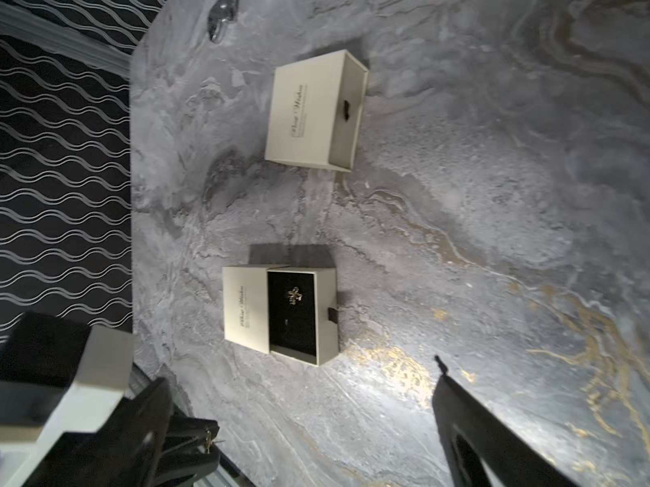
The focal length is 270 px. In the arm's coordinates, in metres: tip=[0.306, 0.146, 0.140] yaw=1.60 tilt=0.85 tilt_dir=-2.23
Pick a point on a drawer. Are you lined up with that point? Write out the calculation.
Drawer: pixel (291, 314)
Spot straight below the gripper: (430, 319)
Error right in the picture ≈ -0.120 m
Error up in the picture ≈ -0.012 m
Picture right, in the arm's axes = (cos(yaw), sin(yaw)) = (cos(1.60), sin(1.60)) = (-0.029, 1.000)
Picture up, in the arm's axes = (-sin(yaw), cos(yaw)) = (-1.000, -0.029)
Move = error right * picture right + error up * picture up = -0.120 * (-0.029, 1.000) + (-0.012) * (-1.000, -0.029) = (0.015, -0.120) m
New position = tip + move = (0.306, 0.146) + (0.015, -0.120) = (0.321, 0.026) m
Length of the move = sqrt(0.015^2 + (-0.120)^2) = 0.121 m
Lined up (within 0.02 m)? 0.121 >= 0.02, so no
